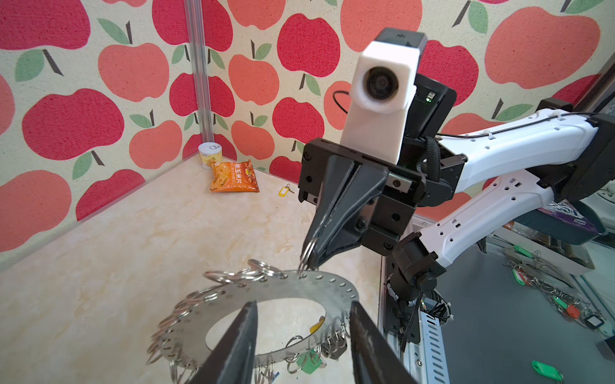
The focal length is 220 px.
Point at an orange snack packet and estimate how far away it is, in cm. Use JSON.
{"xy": [233, 175], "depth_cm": 68.1}
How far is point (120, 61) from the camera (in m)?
0.535
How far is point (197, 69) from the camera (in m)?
0.732
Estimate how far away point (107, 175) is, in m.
0.578
